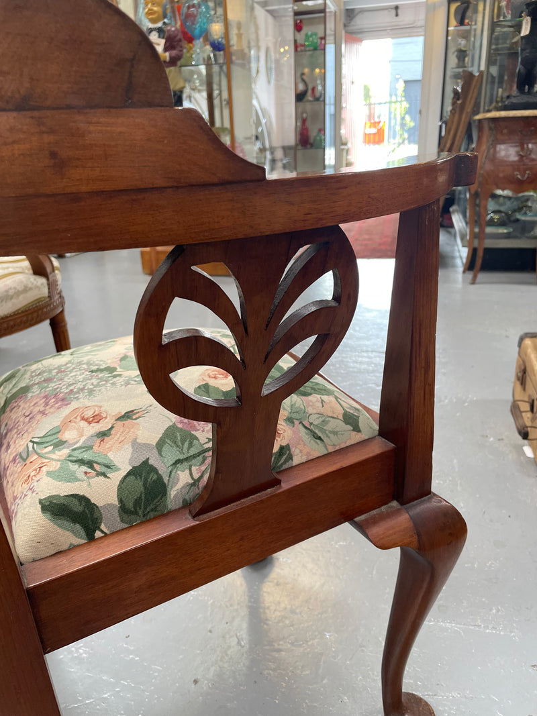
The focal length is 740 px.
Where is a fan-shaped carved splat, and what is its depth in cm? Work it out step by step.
Pixel: (250, 340)
Edge pixels: (190, 510), (285, 235)
Apparent size = sqrt((285 - 190)**2 + (510 - 235)**2) = 291 px
Real size ~ 28.0 cm
Distance from the camera = focal length * real size / apparent size = 740 * 28.0 / 291 = 71.2 cm
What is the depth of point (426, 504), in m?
0.828
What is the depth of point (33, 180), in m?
0.622
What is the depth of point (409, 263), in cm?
75.4
